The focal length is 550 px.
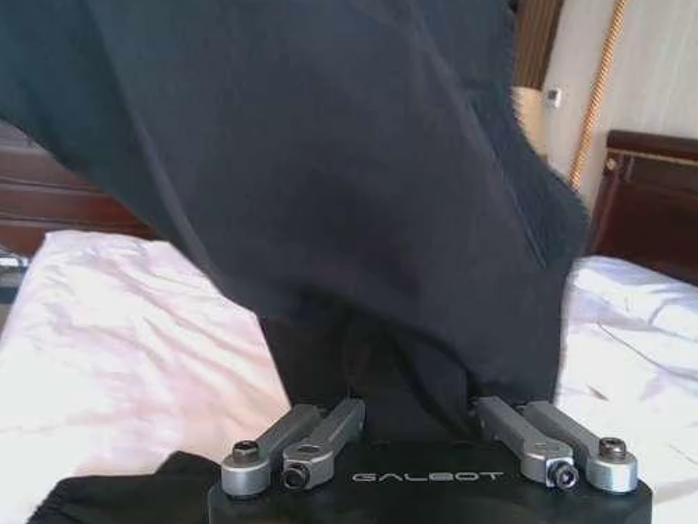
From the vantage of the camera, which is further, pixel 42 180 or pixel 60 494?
pixel 42 180

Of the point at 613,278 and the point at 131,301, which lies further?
the point at 613,278

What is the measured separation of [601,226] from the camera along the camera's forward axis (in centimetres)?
231.1

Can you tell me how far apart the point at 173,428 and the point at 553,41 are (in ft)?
8.947

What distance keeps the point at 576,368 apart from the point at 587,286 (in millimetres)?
805

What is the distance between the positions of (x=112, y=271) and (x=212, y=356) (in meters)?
0.459

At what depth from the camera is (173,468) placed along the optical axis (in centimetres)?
61.1

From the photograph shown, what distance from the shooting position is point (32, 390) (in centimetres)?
74.9

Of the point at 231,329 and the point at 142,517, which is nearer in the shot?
the point at 142,517

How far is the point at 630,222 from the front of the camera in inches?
86.30

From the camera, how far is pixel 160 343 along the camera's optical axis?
0.953 metres

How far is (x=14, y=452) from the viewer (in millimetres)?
629

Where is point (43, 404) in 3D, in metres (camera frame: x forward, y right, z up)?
(0.723, -0.390, -0.184)

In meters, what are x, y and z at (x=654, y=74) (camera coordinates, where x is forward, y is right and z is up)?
(2.184, 1.253, 0.770)

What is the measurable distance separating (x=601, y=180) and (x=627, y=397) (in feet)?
5.145

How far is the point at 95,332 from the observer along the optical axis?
0.952m

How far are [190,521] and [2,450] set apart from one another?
25.2 centimetres

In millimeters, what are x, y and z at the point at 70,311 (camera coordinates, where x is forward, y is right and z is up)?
(1024, -504, -90)

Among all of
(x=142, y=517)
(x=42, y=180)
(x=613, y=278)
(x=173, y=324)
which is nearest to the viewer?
(x=142, y=517)

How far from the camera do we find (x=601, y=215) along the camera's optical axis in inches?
91.22

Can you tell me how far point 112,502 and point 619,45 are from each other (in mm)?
2591

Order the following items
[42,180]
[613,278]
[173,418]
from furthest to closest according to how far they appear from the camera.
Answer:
[42,180] → [613,278] → [173,418]

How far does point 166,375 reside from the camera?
2.765ft
